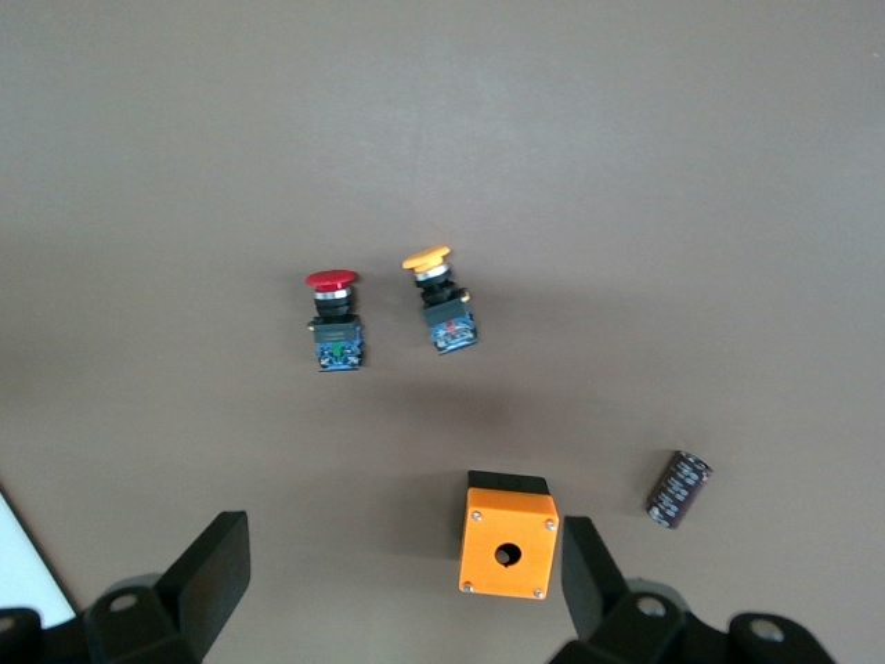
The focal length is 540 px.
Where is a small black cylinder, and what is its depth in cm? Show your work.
Pixel: (678, 489)
Edge pixels: (656, 520), (696, 457)
Size in pixels = sqrt((696 - 656)^2 + (520 - 457)^2) = 75 px
Actual size: about 6.5 cm
Distance from the camera = focal length * actual size / size in pixels = 540 * 6.5 / 75 = 46.8 cm
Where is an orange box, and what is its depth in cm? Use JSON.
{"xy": [508, 555], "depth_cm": 43.6}
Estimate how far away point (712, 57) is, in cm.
39.5
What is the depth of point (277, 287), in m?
0.444
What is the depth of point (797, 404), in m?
0.457
